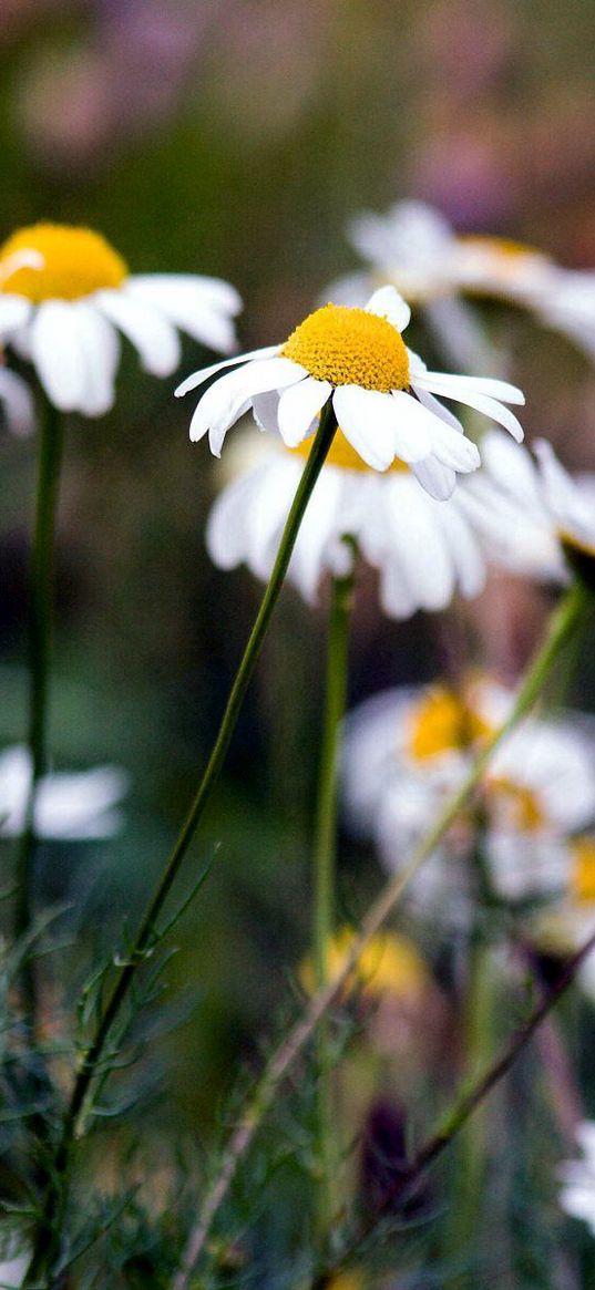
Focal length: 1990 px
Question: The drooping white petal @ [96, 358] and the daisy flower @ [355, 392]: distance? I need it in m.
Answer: 0.064 metres

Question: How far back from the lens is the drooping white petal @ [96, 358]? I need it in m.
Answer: 0.248 metres

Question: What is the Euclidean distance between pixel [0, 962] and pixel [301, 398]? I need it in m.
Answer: 0.087 metres

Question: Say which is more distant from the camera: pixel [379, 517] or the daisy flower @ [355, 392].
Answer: Pixel [379, 517]

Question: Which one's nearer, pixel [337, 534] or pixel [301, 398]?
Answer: Pixel [301, 398]

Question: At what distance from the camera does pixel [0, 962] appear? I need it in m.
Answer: 0.241 metres

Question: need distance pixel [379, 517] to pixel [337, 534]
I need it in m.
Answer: 0.006 metres

